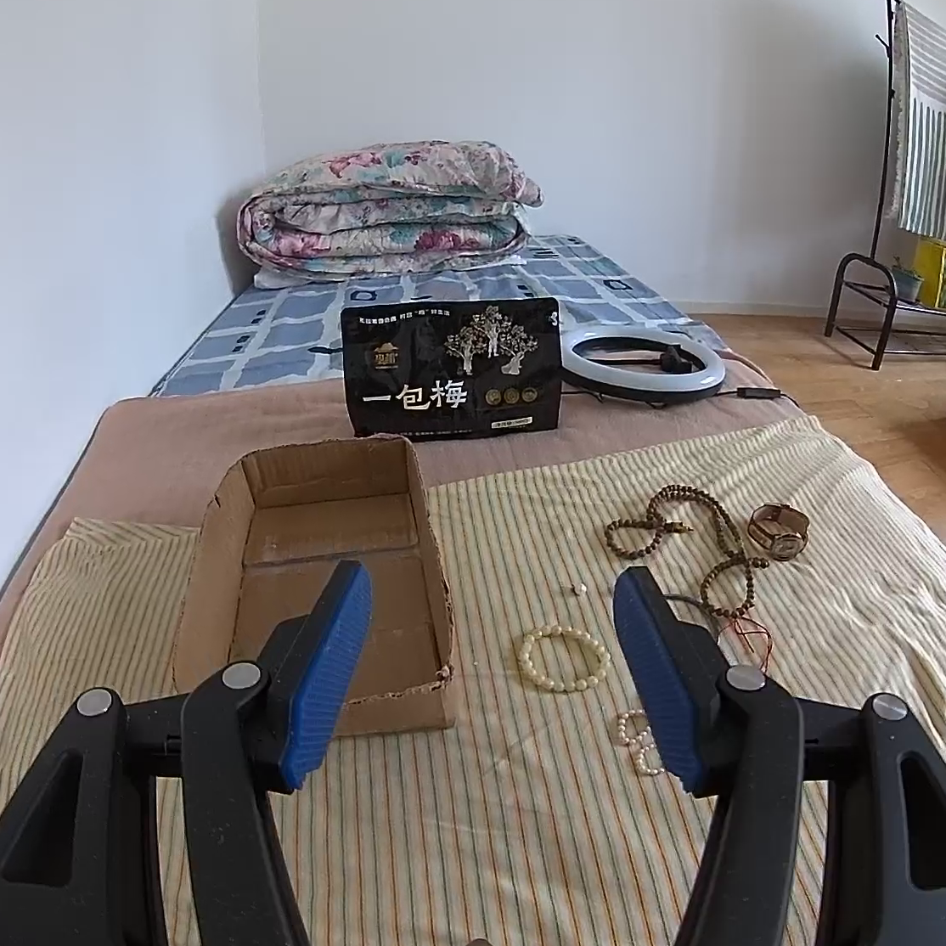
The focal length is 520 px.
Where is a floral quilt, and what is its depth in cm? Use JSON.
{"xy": [430, 206], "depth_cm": 116.8}
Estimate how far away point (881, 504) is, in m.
0.46
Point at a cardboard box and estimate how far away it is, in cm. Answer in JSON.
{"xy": [288, 513], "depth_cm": 46.5}
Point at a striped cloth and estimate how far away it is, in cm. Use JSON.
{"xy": [515, 827], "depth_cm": 24.0}
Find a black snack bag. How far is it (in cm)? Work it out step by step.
Position in the image: (425, 367)
Opposite edges: (344, 372), (559, 366)
Size in pixels = sqrt((559 - 344)^2 + (372 - 366)^2) = 215 px
Physical size: about 23.3 cm
Depth = focal length * physical size / size in pixels = 520 * 23.3 / 215 = 56.4 cm
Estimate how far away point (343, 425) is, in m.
0.61
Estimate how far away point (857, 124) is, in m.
1.52
